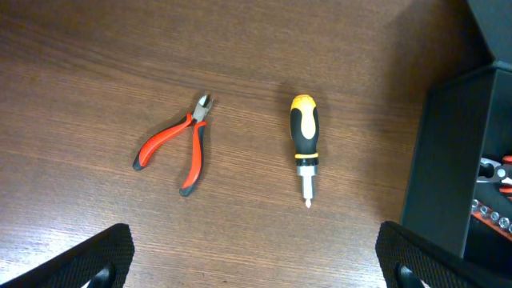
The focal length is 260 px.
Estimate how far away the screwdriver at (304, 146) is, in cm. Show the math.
Real size: about 11.1 cm
Opposite edges: (304, 94), (304, 198)
Size in the image = 198 - 94 = 104 px
Distance = focal length * real size / size in the image = 260 * 11.1 / 104 = 27.8 cm
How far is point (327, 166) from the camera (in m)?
0.29
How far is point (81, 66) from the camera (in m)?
0.29
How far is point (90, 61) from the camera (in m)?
0.29
